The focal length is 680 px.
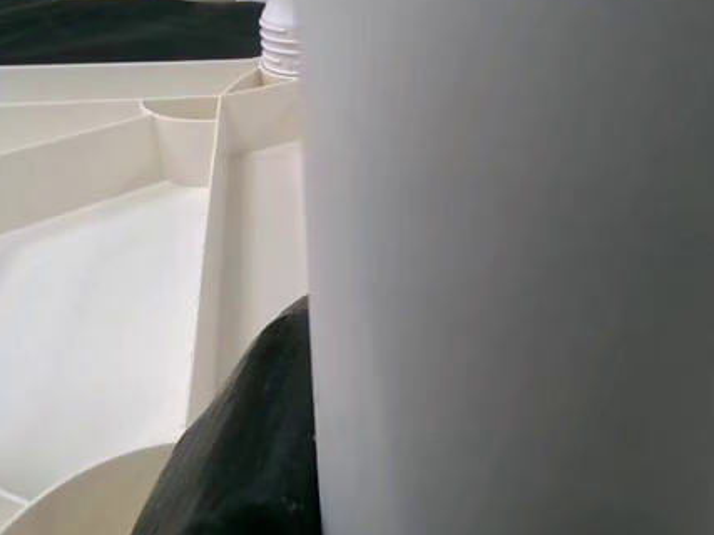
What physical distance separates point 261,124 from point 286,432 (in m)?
0.377

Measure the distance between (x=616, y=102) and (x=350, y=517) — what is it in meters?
0.041

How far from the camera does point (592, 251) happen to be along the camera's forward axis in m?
0.050

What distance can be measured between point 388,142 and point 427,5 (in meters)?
0.011

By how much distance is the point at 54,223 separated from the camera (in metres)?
0.372

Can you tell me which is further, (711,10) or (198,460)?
(198,460)

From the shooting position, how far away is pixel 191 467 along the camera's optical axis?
6.4 centimetres

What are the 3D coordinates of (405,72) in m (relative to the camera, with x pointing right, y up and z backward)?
(0.004, 0.015, -0.050)

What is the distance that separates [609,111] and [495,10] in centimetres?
1.1

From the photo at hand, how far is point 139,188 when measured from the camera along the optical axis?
394 mm

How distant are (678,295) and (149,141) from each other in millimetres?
365

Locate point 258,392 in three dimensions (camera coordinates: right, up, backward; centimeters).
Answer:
(-1.0, -1.2, -6.9)

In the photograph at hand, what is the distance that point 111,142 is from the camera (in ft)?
1.223

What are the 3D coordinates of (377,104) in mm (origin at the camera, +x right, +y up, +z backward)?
(2, 13, -53)

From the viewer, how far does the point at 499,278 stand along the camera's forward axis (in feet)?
0.173

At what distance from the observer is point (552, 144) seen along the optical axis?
0.048m

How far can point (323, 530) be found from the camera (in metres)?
0.063

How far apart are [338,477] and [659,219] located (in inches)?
1.37

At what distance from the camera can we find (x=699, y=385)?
55 mm
